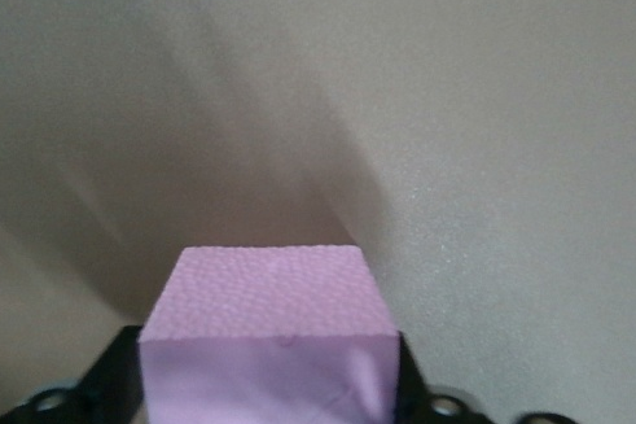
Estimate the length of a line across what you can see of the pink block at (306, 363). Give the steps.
Real size ≈ 5.8 cm
Edges: (141, 363), (397, 363)
Size in pixels = 397 − 141 = 256 px
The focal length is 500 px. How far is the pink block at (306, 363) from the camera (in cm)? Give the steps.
Distance from the camera = focal length × real size / size in pixels = 500 × 5.8 / 256 = 11.3 cm
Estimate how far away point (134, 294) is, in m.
0.172
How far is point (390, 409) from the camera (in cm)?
11.8
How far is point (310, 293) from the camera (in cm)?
13.4
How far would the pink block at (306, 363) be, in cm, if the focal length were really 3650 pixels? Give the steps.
Distance from the camera = focal length × real size / size in pixels = 3650 × 5.8 / 256 = 82.7 cm
